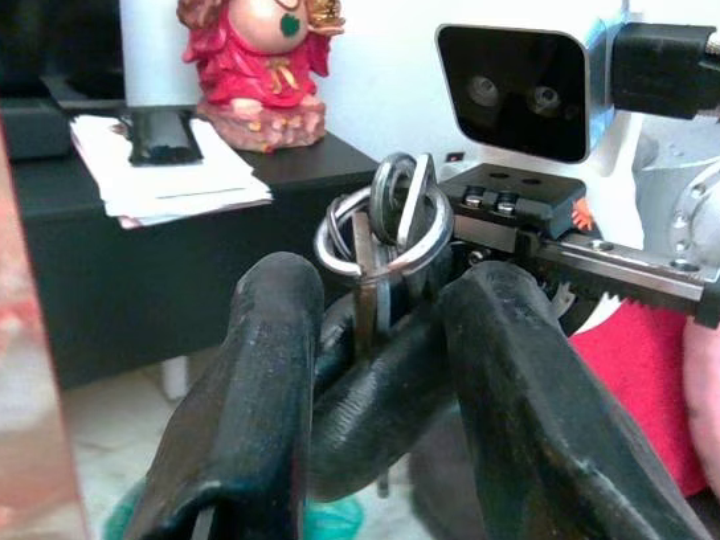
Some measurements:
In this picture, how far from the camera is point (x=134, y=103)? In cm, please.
101 centimetres
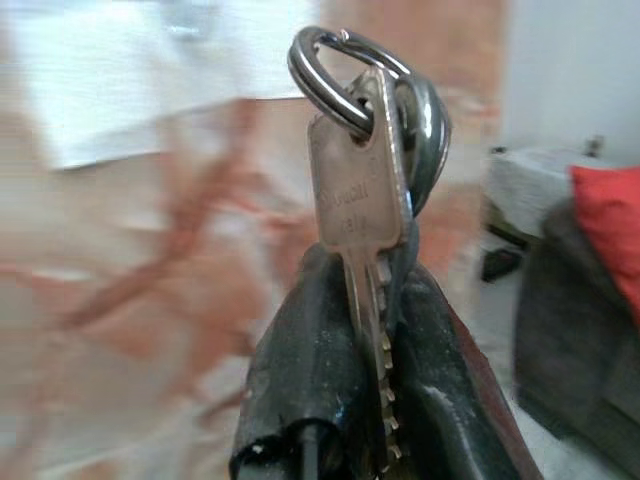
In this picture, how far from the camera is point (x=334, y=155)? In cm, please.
8 centimetres
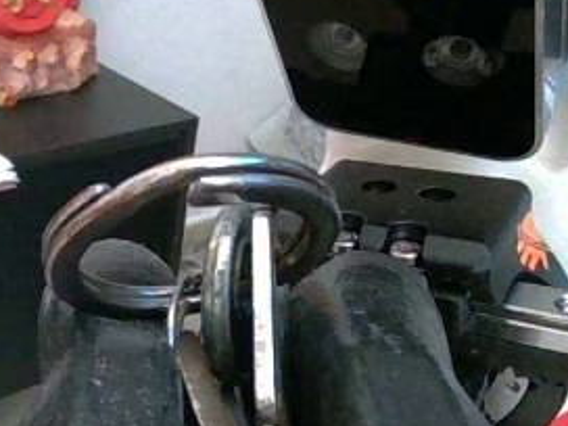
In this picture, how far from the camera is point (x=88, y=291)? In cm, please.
8 centimetres
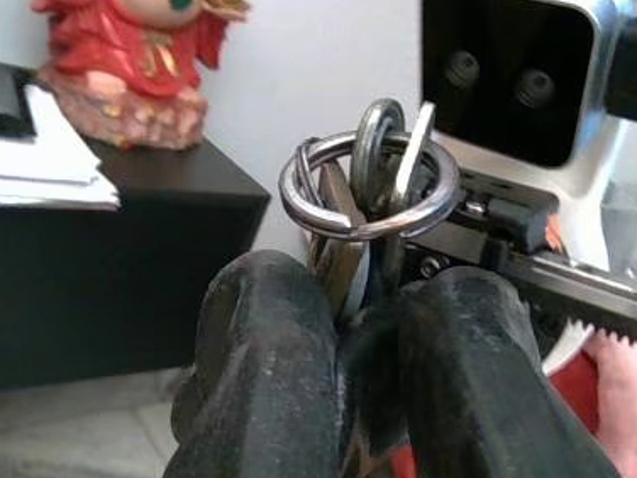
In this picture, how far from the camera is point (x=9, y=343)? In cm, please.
82 centimetres
